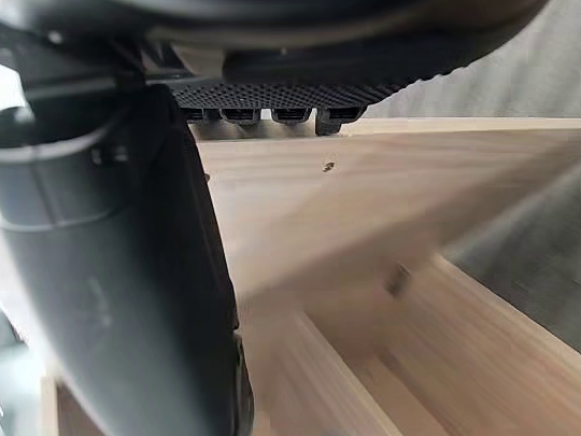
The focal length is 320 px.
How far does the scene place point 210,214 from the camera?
71 millimetres

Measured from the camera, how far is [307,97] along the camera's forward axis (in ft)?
0.276

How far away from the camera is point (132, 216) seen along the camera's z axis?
5.0 cm

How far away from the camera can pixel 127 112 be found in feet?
0.165

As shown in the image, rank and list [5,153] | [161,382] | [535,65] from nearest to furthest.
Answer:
[5,153] < [161,382] < [535,65]

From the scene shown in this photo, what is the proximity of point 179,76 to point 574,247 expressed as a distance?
77.2 cm

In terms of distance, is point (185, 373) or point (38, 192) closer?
point (38, 192)

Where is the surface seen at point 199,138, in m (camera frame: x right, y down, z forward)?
(-0.036, -0.031, 0.125)

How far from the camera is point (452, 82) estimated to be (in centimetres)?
75.8

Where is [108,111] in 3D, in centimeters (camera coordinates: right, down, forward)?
(-2.8, -1.6, 4.9)

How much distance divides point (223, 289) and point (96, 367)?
28 millimetres

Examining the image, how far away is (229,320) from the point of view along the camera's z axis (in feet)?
0.262

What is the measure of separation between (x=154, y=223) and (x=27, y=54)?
0.105 ft

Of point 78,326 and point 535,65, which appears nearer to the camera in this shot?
point 78,326

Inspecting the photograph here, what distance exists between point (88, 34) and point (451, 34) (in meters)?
0.064

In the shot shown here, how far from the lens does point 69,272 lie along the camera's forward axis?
0.051 m

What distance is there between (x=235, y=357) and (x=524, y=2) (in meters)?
0.096

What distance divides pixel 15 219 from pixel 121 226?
1.5 centimetres

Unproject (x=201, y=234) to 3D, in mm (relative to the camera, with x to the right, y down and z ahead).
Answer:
(-18, 3, 65)

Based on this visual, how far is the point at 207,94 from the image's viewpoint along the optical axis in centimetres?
7.5

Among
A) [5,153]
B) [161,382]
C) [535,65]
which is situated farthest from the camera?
[535,65]

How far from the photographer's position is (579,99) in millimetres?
586

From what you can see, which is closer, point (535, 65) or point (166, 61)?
point (166, 61)
